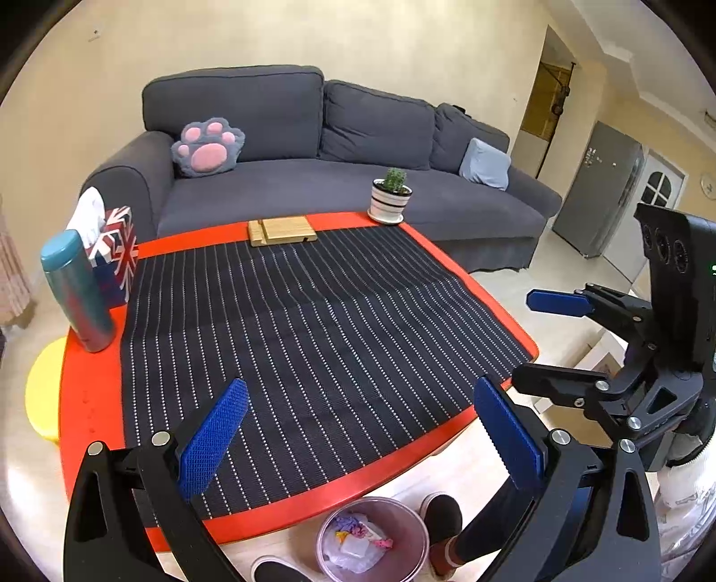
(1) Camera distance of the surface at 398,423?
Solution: 280mm
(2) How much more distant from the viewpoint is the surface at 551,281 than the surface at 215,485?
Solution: 1519mm
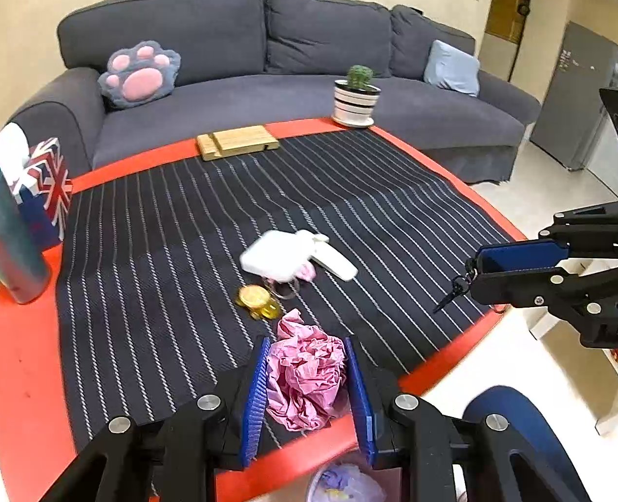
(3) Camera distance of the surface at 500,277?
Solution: 130mm
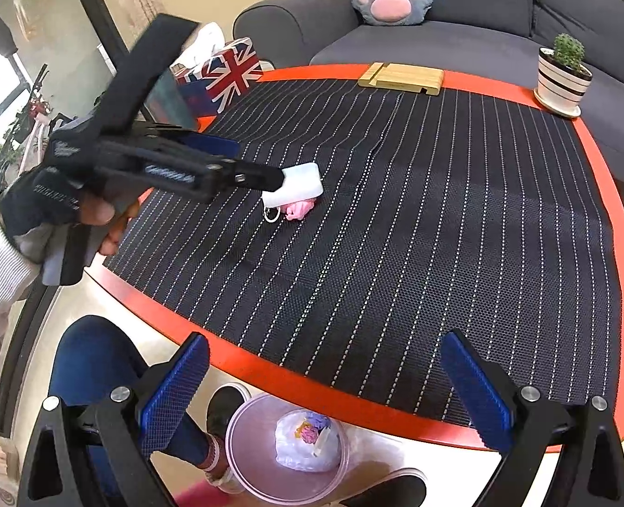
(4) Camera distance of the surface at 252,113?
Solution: 413mm
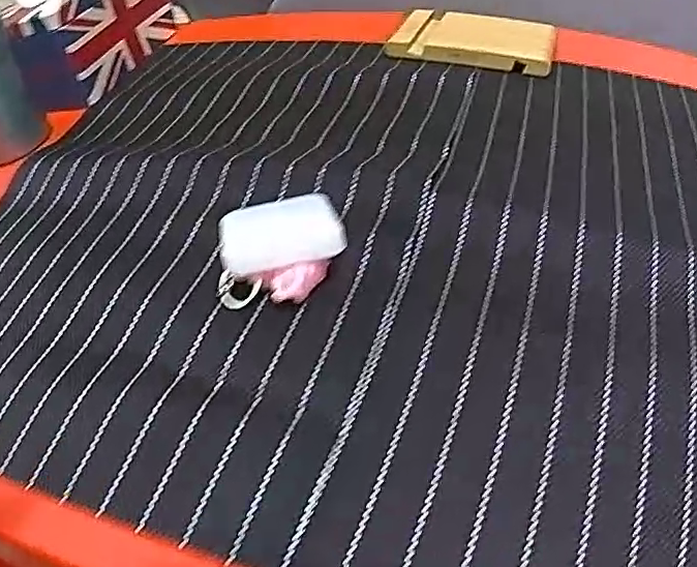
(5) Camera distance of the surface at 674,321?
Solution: 273mm
